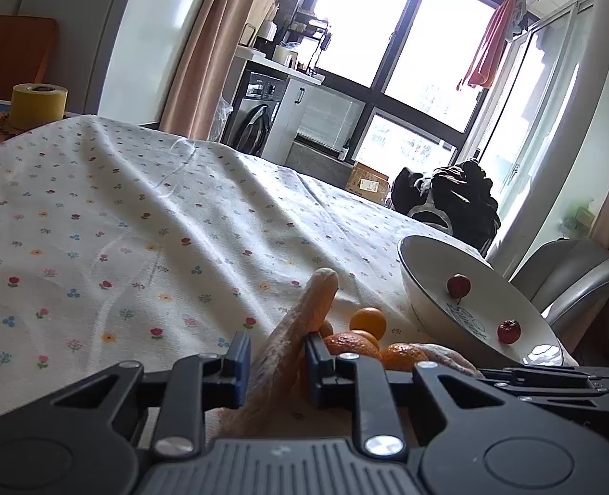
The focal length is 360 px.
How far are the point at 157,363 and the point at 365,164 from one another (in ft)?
9.402

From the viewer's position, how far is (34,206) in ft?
0.688

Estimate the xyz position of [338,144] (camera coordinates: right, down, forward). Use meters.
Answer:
(0.286, -0.849, 2.869)

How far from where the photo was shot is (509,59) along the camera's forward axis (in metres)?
1.854

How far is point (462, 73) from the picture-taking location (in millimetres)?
2354

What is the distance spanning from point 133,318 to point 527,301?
0.401 meters

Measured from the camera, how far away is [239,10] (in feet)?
3.471

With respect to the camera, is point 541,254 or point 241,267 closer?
point 241,267

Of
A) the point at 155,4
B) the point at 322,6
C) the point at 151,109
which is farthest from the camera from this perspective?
the point at 322,6

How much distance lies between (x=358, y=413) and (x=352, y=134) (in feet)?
9.629

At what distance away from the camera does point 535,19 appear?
6.396 ft

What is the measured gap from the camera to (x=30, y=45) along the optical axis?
2.117 ft

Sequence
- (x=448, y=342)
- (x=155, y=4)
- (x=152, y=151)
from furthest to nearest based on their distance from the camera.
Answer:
1. (x=155, y=4)
2. (x=152, y=151)
3. (x=448, y=342)

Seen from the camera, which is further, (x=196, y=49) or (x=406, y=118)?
(x=406, y=118)

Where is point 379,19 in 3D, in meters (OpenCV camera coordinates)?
(0.633, -1.840, 2.420)

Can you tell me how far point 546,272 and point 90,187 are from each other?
1355 millimetres

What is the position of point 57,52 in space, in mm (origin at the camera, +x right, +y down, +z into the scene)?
(-685, -565, 722)

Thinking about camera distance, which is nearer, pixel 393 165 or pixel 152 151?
pixel 152 151

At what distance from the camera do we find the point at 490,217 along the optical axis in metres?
1.190

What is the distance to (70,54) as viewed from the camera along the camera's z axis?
72.2 cm

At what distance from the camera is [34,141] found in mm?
280

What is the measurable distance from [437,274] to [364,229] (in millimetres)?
113

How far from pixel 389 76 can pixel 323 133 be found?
72.6 centimetres
